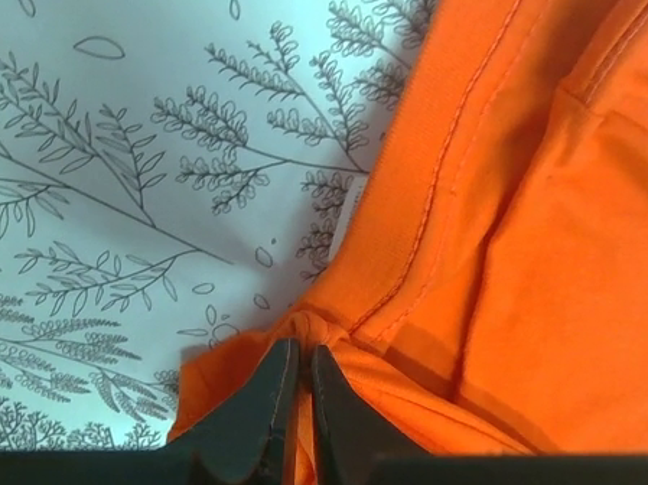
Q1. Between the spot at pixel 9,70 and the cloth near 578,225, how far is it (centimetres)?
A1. 16.1 centimetres

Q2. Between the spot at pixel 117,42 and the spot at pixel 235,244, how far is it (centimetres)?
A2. 6.0 centimetres

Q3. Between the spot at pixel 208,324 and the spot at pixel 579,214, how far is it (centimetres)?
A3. 11.7 centimetres

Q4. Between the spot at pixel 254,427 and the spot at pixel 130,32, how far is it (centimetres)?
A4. 10.0 centimetres

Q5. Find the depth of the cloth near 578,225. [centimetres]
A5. 17.3 centimetres

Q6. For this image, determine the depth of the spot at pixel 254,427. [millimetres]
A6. 87 millimetres

